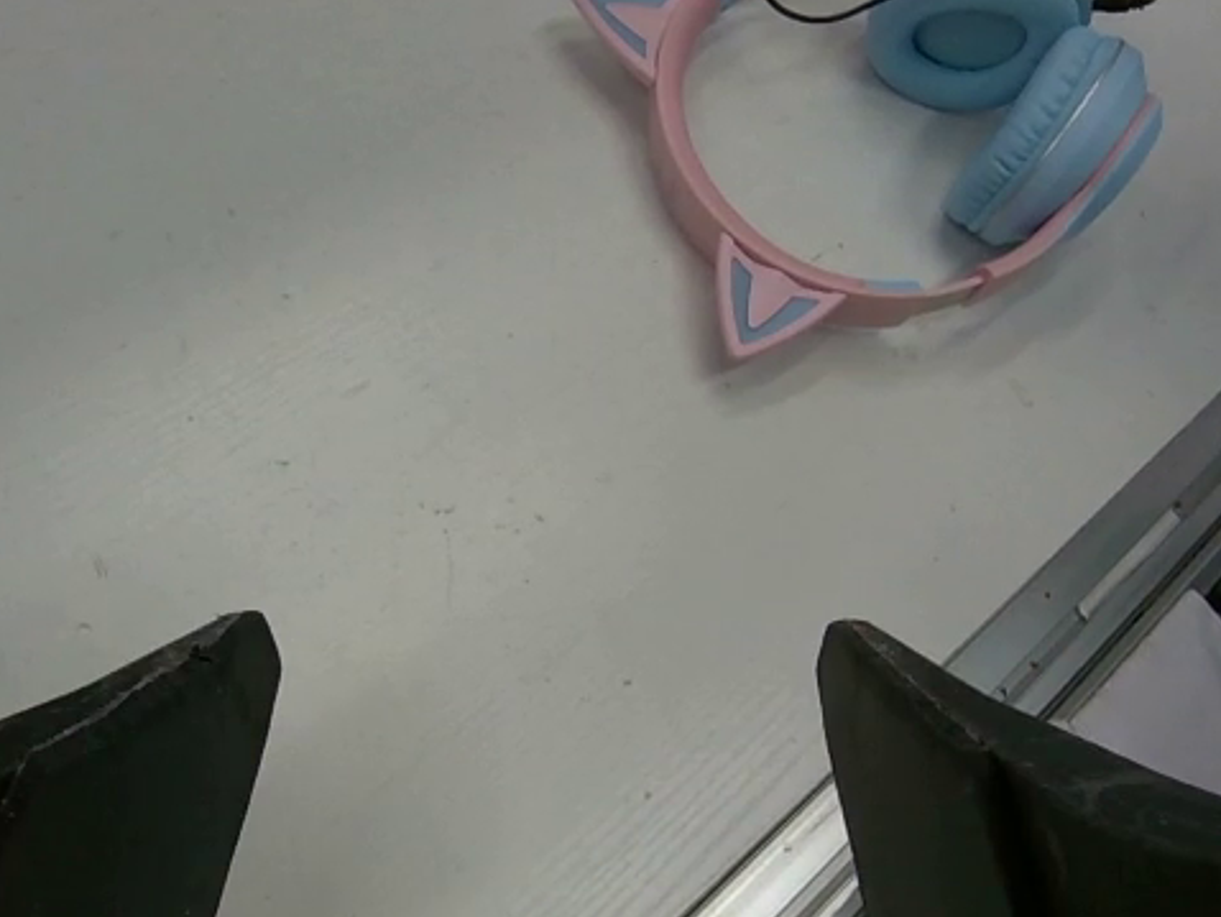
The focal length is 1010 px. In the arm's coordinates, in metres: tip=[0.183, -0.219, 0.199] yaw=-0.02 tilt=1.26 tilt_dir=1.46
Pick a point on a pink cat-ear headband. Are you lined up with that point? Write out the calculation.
Pink cat-ear headband: at (1094, 136)
Going straight down, the gripper lands at: (413, 780)
Gap right in the image ≈ 0.238 m
Gap up in the image ≈ 0.240 m
Image right, in the arm's axes = (cos(yaw), sin(yaw)) = (cos(-0.02), sin(-0.02)) = (1.000, -0.020)
Image up, in the arm's axes = (-sin(yaw), cos(yaw)) = (0.020, 1.000)
Move = gap right × image right + gap up × image up = 0.238 × (1.000, -0.020) + 0.240 × (0.020, 1.000) = (0.243, 0.235) m
Goal = tip + move = (0.183, -0.219) + (0.243, 0.235) = (0.426, 0.016) m
Length of the move = √(0.243² + 0.235²) = 0.338 m
Lined up (within 0.02 m)? 0.338 ≥ 0.02, so no
